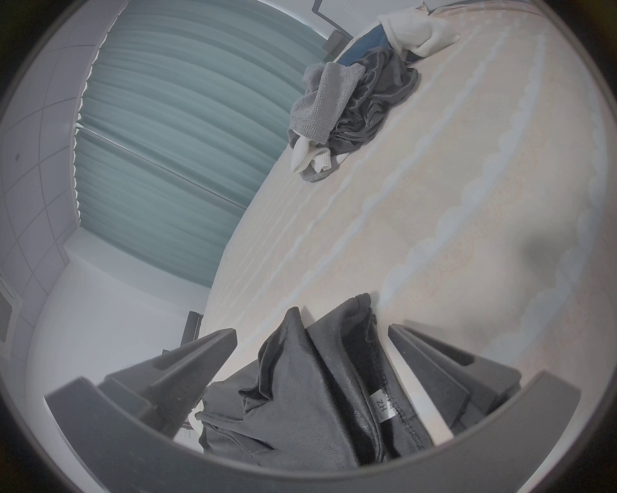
**Question:** How far back from the lens is the surface at (380, 281), in centimetres?
**Answer:** 12.3 cm

**Question:** Work out how far the surface at (199, 248) is from the surface at (365, 151). [centimetres]
**Answer:** 224.6 cm

**Question:** Is it the case that the surface at (379, 329) is closer to the camera than the surface at (186, 173)? (Y/N)
**Answer:** Y

**Question:** The surface at (217, 150) — depth, in centimetres?
**Answer:** 124.3 cm

